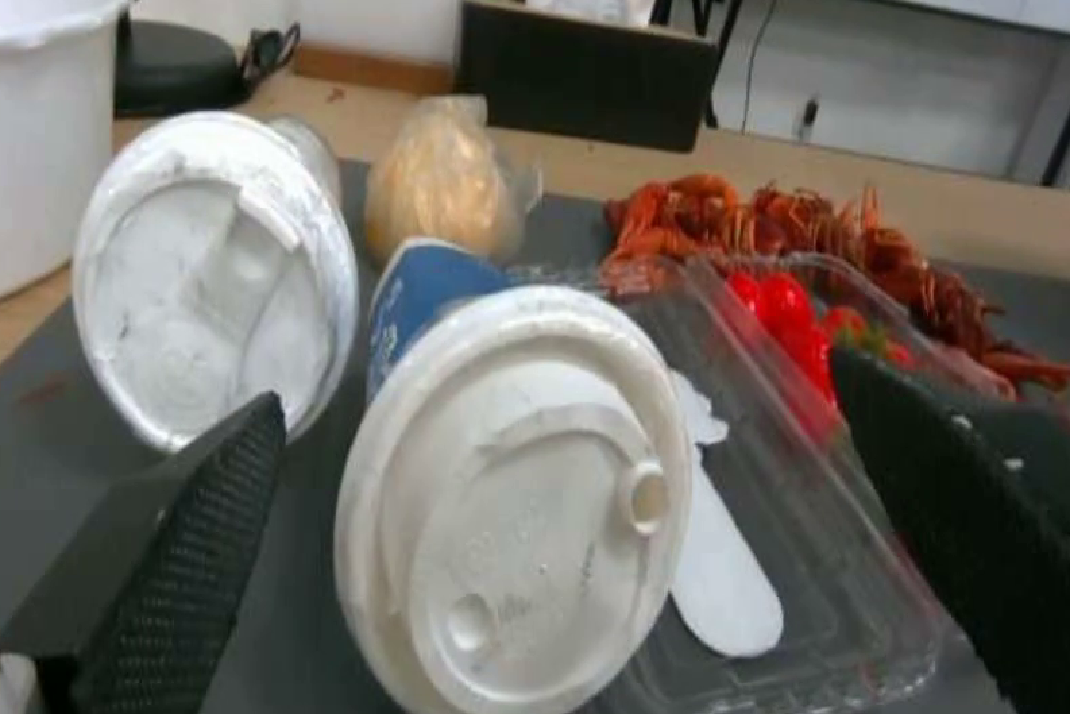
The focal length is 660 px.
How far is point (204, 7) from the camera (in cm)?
64.5
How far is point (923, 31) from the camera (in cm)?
256.2
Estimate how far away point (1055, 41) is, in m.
2.626
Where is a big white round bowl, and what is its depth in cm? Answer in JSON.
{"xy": [23, 155], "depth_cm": 27.1}
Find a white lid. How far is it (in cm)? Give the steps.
Location: (216, 274)
Edges: (72, 293), (355, 262)
Size in pixels = sqrt((355 - 72)**2 + (293 - 262)**2) = 285 px
Actual size ~ 8.3 cm
Distance = focal length * actual size / size in pixels = 660 * 8.3 / 285 = 19.2 cm
